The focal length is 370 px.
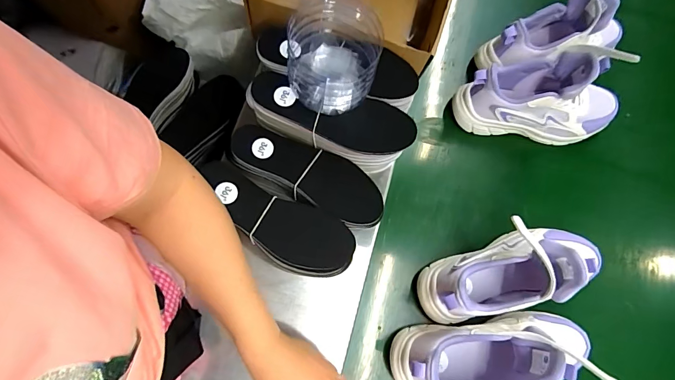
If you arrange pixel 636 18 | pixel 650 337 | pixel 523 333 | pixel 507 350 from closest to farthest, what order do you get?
pixel 523 333 < pixel 507 350 < pixel 650 337 < pixel 636 18

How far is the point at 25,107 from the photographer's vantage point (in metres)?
0.179

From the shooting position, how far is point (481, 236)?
545 millimetres

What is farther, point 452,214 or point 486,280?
point 452,214

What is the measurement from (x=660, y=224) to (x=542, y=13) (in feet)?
1.214

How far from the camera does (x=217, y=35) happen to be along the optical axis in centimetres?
90.6

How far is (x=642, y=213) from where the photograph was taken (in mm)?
571

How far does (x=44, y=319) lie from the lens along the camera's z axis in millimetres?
187

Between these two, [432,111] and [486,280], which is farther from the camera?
[432,111]

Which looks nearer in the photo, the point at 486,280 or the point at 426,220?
the point at 486,280

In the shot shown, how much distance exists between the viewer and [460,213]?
1.827ft

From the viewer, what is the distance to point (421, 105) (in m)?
0.593

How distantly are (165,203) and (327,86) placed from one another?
23.6cm

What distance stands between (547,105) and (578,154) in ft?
0.441

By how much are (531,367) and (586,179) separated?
1.052 feet

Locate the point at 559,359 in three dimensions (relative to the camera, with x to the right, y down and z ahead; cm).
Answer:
(22.5, 17.2, 37.8)

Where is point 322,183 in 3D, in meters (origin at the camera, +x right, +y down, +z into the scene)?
(-0.019, -0.008, 0.475)

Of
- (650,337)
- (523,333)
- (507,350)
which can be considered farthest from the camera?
(650,337)

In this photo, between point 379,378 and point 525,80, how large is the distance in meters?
0.485

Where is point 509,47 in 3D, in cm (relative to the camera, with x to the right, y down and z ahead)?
(25.9, -21.3, 56.0)

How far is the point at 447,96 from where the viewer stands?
2.029 feet

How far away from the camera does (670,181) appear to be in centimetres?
59.2

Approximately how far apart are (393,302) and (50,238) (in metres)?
0.426
